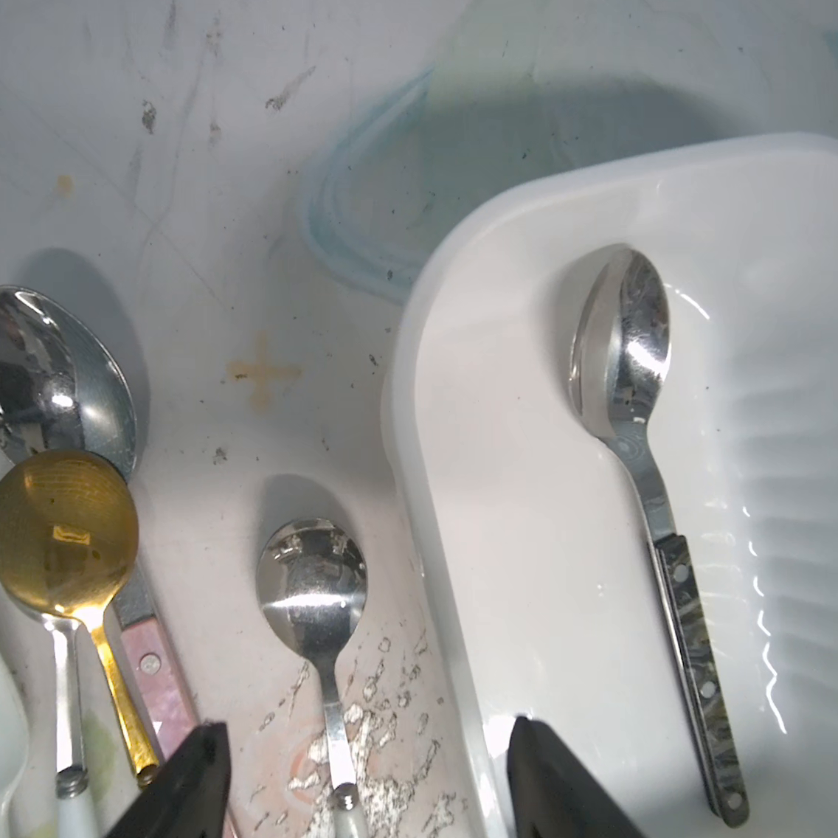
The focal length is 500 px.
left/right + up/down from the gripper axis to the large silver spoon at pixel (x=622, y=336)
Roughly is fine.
Right 8cm; up 4cm
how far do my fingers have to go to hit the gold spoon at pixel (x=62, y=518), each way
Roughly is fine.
Left 9cm; up 0cm; forward 6cm
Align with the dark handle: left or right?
Right
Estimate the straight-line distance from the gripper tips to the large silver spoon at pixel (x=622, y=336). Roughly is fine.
13cm
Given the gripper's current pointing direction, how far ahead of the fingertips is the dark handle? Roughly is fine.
6cm
